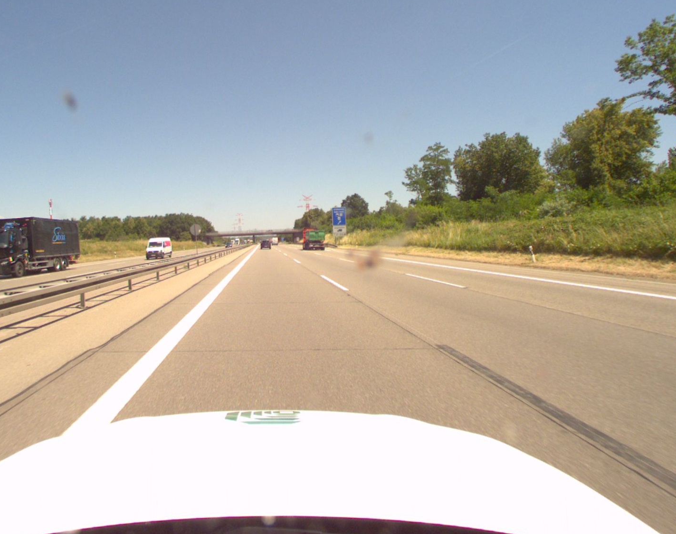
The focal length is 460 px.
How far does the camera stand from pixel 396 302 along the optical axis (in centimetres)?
1159

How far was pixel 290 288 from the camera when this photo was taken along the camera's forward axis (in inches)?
581

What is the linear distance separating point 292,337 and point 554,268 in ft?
65.5

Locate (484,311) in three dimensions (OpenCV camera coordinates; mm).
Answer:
(2885, 870, 10253)

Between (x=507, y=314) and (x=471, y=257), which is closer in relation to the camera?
(x=507, y=314)

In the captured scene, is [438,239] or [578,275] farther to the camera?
[438,239]

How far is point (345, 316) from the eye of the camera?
9313 millimetres

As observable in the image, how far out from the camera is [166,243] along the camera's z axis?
53.8 meters

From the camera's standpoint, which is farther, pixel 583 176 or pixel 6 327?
pixel 583 176

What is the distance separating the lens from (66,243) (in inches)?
1330

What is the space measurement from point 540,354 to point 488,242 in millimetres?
29325

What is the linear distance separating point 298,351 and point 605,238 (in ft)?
73.0

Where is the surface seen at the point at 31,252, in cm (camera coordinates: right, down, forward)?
(-2119, -93, 2865)

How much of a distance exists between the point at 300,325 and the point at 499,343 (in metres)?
3.17

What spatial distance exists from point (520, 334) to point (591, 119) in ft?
187

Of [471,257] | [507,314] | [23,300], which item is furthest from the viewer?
[471,257]

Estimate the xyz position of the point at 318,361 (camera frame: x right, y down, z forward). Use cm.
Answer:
(-29, 116, 590)

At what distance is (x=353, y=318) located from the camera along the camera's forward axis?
9229mm

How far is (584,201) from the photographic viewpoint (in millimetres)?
38425

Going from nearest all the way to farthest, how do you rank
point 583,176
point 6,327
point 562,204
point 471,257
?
point 6,327 → point 471,257 → point 562,204 → point 583,176

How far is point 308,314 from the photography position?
31.3ft

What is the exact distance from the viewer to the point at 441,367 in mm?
5777

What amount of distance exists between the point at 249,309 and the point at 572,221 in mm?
23826
